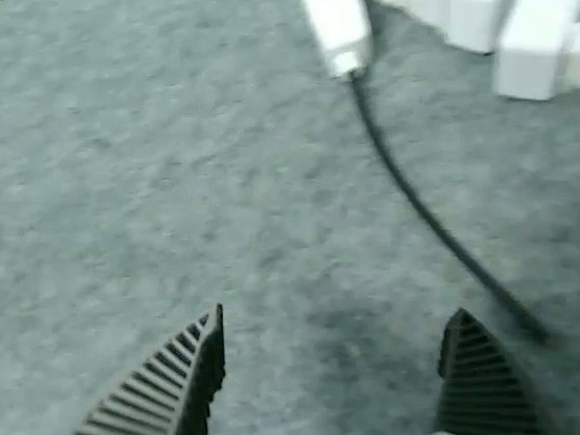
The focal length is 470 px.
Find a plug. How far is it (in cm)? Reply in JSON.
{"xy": [338, 13], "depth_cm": 18.1}
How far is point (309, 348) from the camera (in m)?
0.156
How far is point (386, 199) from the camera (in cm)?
16.5
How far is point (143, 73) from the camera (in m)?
0.227
